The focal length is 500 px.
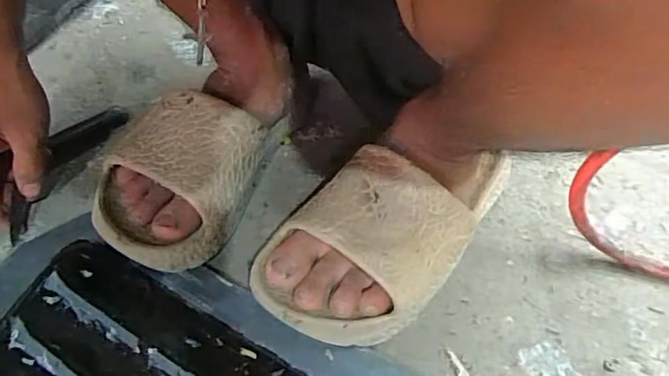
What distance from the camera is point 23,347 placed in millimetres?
321

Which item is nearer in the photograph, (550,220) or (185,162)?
(185,162)

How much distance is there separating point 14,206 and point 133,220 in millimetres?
110

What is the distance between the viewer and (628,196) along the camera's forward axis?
534 mm

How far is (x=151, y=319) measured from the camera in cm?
35.2

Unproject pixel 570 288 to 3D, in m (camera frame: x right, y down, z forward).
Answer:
(0.194, 0.083, 0.454)

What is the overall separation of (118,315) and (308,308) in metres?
0.133

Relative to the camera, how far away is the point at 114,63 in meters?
0.577

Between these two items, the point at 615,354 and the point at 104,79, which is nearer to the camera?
the point at 615,354

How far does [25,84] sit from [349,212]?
0.889 ft

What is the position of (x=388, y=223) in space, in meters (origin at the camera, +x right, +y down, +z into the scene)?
(0.038, 0.026, 0.382)

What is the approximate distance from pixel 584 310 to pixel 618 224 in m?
0.113

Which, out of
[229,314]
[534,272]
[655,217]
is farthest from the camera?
[655,217]

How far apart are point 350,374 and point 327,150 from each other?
0.236 meters

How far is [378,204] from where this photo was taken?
1.265 feet

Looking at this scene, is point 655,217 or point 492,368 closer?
point 492,368

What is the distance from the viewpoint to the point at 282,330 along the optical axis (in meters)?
0.373

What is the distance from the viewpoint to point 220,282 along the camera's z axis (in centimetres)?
39.9

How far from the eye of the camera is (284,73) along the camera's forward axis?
0.456m

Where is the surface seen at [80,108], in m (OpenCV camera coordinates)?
(-0.278, -0.087, 0.519)

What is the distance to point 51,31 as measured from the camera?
1.961ft

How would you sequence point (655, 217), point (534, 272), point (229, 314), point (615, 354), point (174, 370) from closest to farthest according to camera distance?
point (174, 370) < point (229, 314) < point (615, 354) < point (534, 272) < point (655, 217)
